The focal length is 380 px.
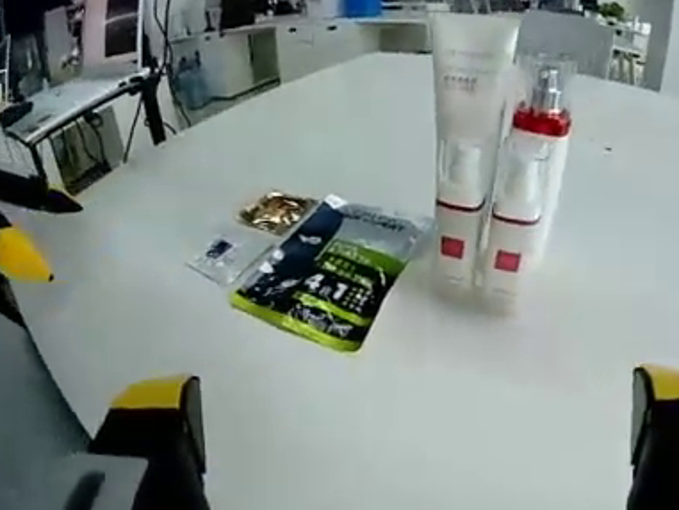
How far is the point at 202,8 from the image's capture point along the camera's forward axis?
10.139 feet

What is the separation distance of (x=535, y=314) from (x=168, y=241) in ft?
1.143

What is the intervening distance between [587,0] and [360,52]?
13.065 feet

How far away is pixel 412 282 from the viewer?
0.922 ft

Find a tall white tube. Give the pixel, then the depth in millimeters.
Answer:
(466, 150), 195 millimeters

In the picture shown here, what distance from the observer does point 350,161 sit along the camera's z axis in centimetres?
45.9

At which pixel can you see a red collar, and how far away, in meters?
(542, 120), 0.194 meters

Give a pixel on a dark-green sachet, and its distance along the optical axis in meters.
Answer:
(318, 279), 0.293 meters

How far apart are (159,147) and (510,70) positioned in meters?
0.605

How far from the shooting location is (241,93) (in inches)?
138.59

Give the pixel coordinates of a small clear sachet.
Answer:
[223,255]

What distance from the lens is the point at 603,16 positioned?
3.289m

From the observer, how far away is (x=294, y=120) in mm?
609

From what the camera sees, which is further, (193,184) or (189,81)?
(189,81)

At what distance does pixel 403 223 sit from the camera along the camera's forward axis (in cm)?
33.8

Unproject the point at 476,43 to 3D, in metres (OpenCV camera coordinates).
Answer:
(0.083, -0.134, 0.198)

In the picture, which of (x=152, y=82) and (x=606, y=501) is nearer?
(x=606, y=501)

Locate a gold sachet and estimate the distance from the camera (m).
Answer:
[280,211], 0.385 m

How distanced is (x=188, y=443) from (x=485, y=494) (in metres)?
0.151

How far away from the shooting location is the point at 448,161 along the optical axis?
205mm

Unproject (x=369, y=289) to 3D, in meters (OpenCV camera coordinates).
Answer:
(0.022, 0.026, 0.280)

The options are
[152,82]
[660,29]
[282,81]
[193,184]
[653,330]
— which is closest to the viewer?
[653,330]
